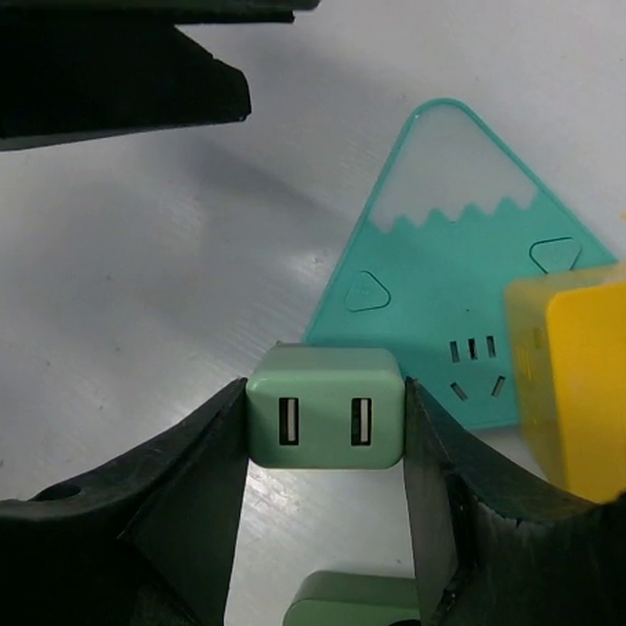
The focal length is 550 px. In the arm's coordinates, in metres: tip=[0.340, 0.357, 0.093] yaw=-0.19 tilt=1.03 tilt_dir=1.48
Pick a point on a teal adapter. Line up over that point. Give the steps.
Teal adapter: at (326, 406)
Going straight down, the gripper lands at: (326, 396)
Offset right in the image ~ 0.004 m
Offset up in the image ~ -0.003 m
Image right, in the arm's axes = (cos(yaw), sin(yaw)) = (cos(-0.19), sin(-0.19)) = (0.982, -0.189)
Image up, in the arm's axes = (-sin(yaw), cos(yaw)) = (0.189, 0.982)
Move = offset right * image right + offset up * image up = 0.004 * (0.982, -0.189) + (-0.003) * (0.189, 0.982) = (0.003, -0.004) m
New position = tip + move = (0.340, 0.357) + (0.003, -0.004) = (0.343, 0.353) m
Distance to move = sqrt(0.003**2 + (-0.004)**2) = 0.005 m
Lined up before the move (within 0.02 m)? 0.005 < 0.02, so yes
